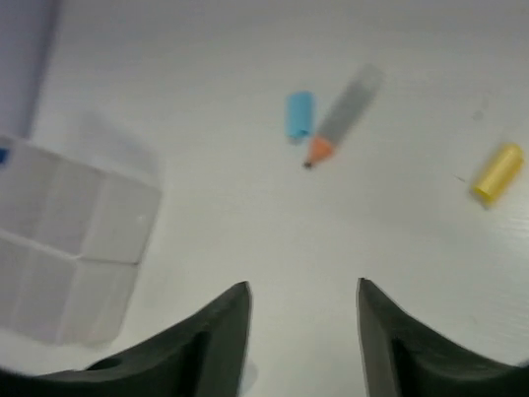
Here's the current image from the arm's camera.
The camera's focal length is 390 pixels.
> Need depth of the small yellow eraser at pixel <506, 163> from the camera.
About 266 millimeters.
> Figure out the length of the orange pen.
About 106 millimeters.
> Would you mind estimating how wide the blue eraser at pixel <300, 107> is?
About 25 millimeters.
> What's the grasp width for the small yellow eraser at pixel <506, 163>?
About 20 millimeters.
> How long does the blue eraser at pixel <300, 107> measure from end to end?
About 45 millimeters.
> Length of the straight line joining the blue eraser at pixel <300, 107> and the orange pen at pixel <362, 89>?
About 58 millimeters.
> What's the overall length of the small yellow eraser at pixel <506, 163>?
About 42 millimeters.
